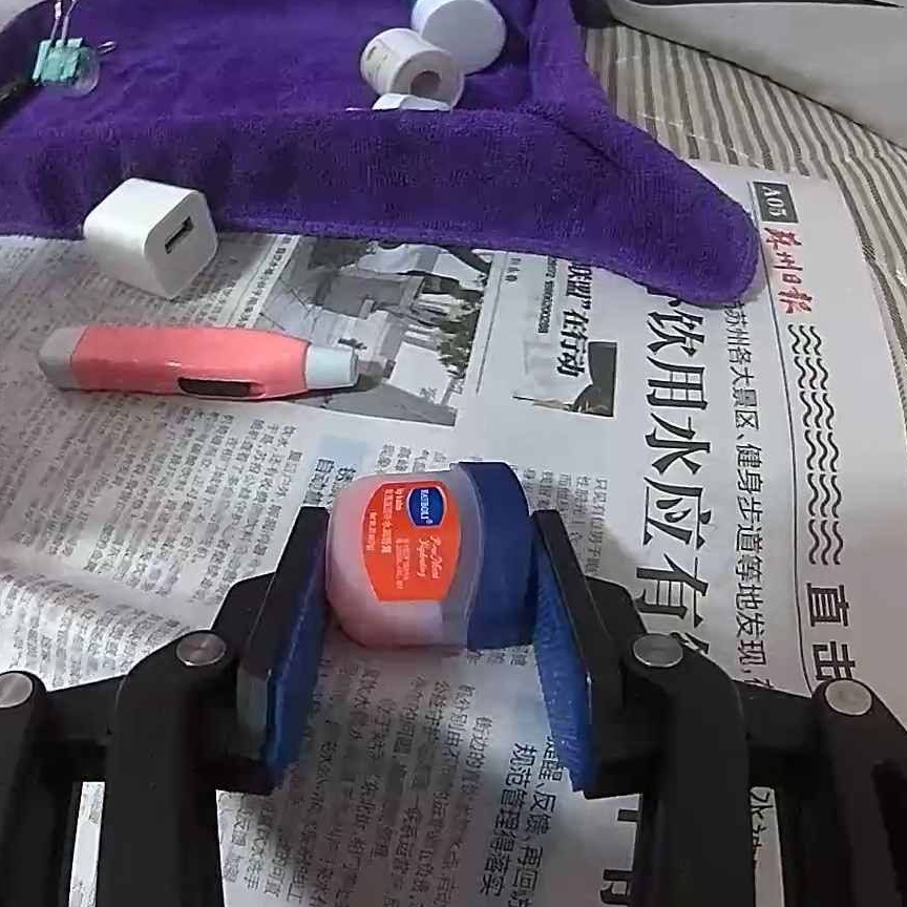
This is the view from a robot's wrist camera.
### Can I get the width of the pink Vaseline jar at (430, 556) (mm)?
34 millimeters

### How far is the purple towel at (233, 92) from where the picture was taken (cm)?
25.5 centimeters

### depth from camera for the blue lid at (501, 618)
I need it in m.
0.102 meters

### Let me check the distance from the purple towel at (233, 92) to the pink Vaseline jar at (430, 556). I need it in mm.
229 millimeters

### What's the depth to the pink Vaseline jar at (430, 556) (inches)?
4.1 inches

